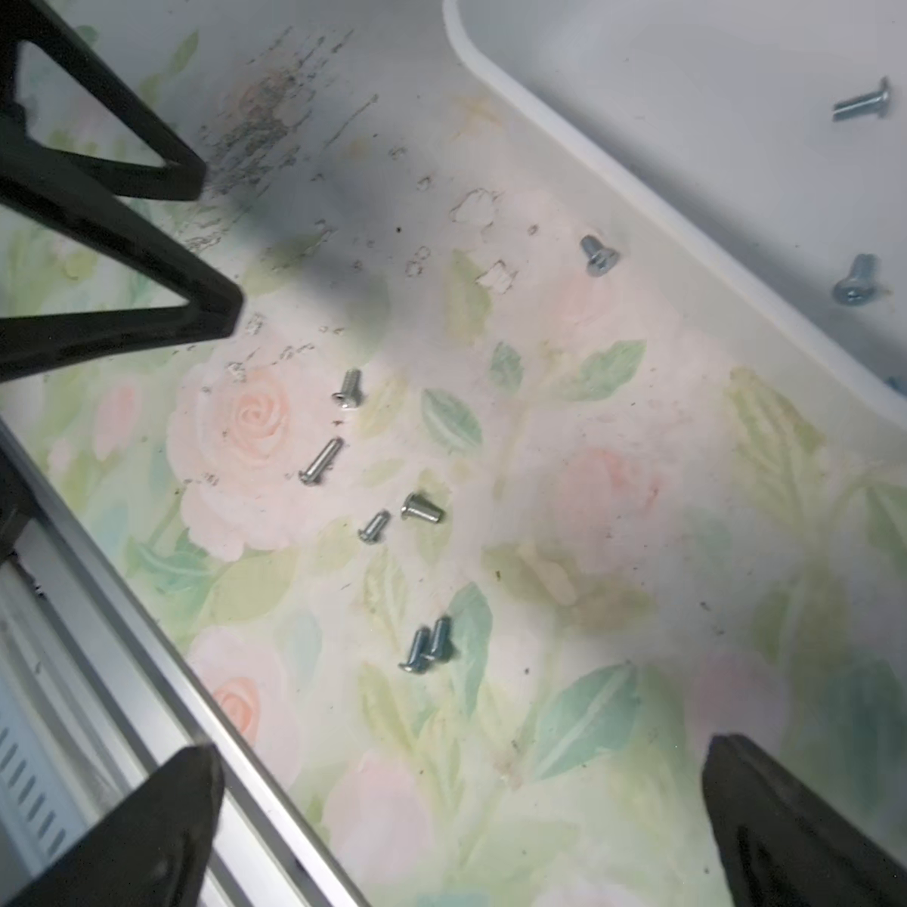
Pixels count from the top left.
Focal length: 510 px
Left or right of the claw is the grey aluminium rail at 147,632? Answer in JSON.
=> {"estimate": "left"}
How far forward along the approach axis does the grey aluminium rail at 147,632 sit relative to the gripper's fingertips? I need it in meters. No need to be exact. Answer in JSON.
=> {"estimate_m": 0.14}
